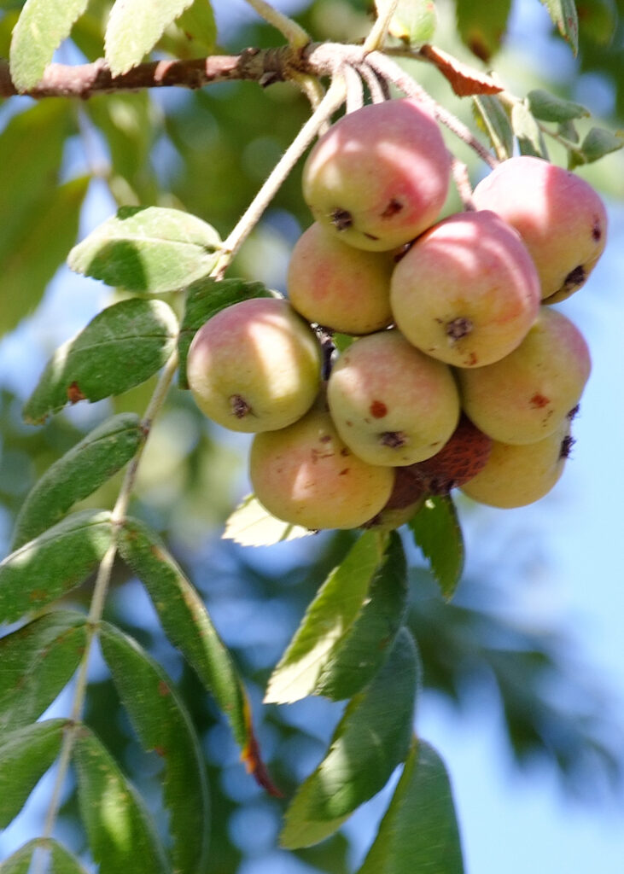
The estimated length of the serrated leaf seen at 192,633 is 5.7 centimeters.
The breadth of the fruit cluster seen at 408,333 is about 7.4 centimeters.
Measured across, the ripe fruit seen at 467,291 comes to 2.5 centimeters.
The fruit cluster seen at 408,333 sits 28.6 centimeters from the camera.
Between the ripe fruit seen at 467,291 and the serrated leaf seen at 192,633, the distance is 8.4 centimeters.
